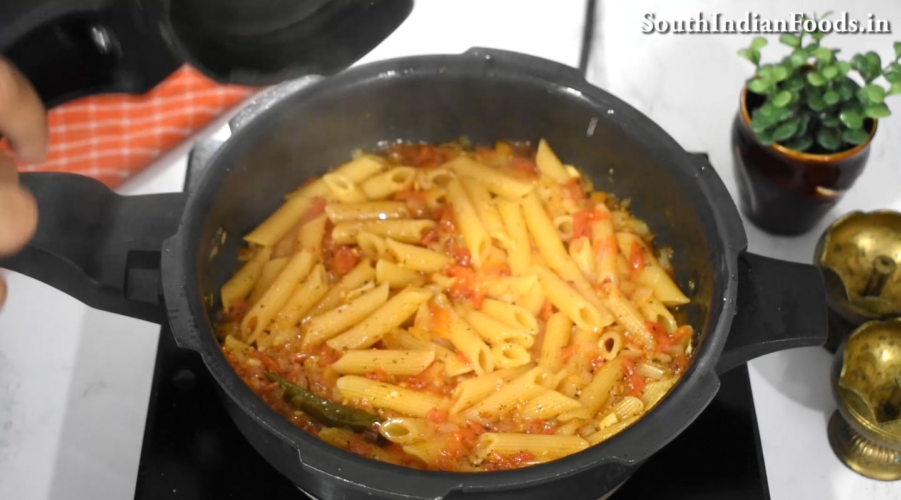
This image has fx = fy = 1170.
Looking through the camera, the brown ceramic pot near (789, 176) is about 55.7 centimeters away.
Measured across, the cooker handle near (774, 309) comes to 5.6 centimeters.
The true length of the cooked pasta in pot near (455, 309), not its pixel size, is 21.5 centimeters.
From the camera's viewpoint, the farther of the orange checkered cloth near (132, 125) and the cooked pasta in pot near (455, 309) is the orange checkered cloth.
